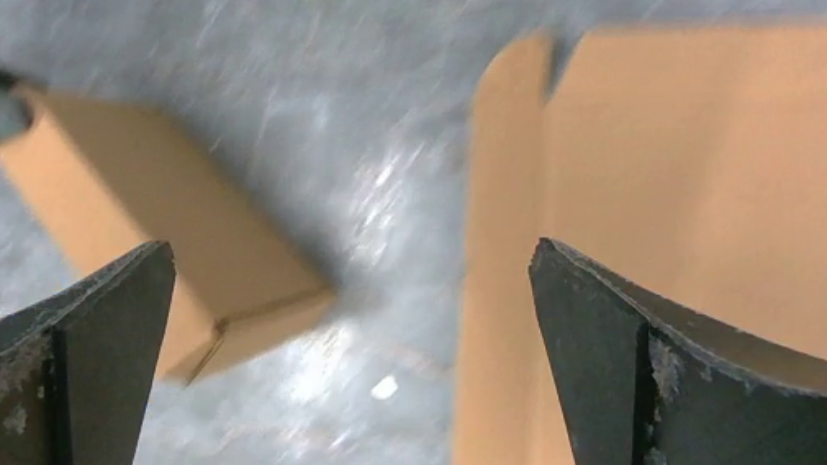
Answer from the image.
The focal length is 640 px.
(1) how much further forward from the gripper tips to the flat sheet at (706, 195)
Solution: about 2.4 in
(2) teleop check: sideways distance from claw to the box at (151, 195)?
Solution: 2.9 in left
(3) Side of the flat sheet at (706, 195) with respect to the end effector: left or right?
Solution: right
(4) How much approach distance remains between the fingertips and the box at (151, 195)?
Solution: about 2.7 in
